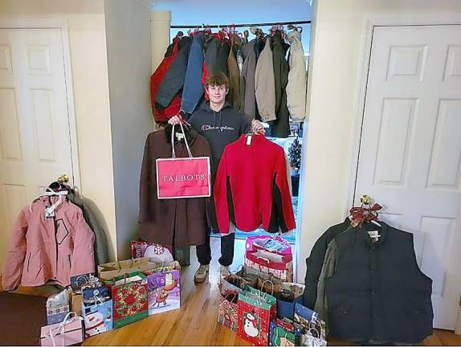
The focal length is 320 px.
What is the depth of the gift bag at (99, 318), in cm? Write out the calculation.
Edges: (110, 298), (86, 336)
True size ≈ 26.1 cm
Apparent size = sqrt((110 - 86)^2 + (336 - 298)^2) = 45 px
Distance = focal length * true size / apparent size = 320 * 26.1 / 45 = 185.6 cm
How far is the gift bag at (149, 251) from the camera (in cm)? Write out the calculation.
Edges: (130, 248), (172, 255)
True size ≈ 30.6 cm
Apparent size = sqrt((172 - 130)^2 + (255 - 248)^2) = 43 px
Distance = focal length * true size / apparent size = 320 * 30.6 / 43 = 227.7 cm
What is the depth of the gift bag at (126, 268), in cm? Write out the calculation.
Edges: (98, 275), (154, 262)
True size ≈ 37.5 cm
Apparent size = sqrt((154 - 98)^2 + (275 - 262)^2) = 57 px
Distance = focal length * true size / apparent size = 320 * 37.5 / 57 = 210.5 cm
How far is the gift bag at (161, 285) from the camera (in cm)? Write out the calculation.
Edges: (162, 263), (165, 311)
True size ≈ 30.9 cm
Apparent size = sqrt((165 - 162)^2 + (311 - 263)^2) = 48 px
Distance = focal length * true size / apparent size = 320 * 30.9 / 48 = 206.0 cm
